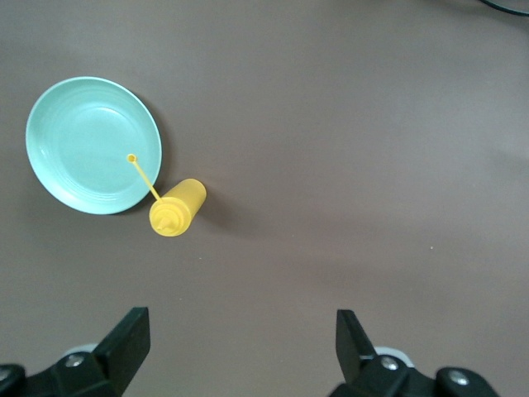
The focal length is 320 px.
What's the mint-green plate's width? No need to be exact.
about 20 centimeters
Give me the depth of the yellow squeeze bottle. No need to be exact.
about 36 centimeters
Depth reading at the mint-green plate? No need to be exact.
about 48 centimeters
